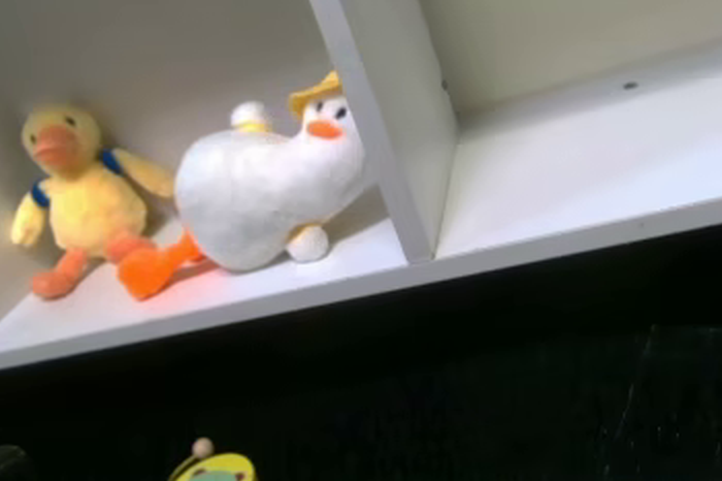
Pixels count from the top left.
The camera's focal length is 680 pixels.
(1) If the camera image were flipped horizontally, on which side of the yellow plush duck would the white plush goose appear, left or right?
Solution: Left
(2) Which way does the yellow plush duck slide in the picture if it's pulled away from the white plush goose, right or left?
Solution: Left
